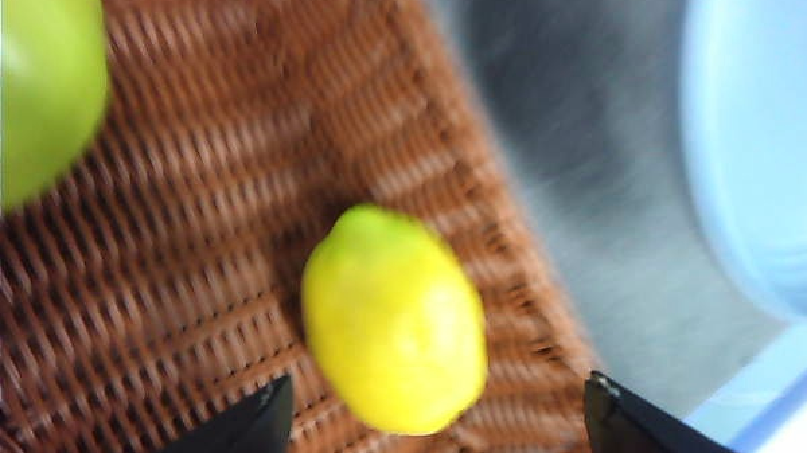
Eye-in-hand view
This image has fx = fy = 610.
How far is it, along the gripper's heading, from the fingertips to the lemon seen at <393, 320>? Tell me briefly. -> 5.0 centimetres ahead.
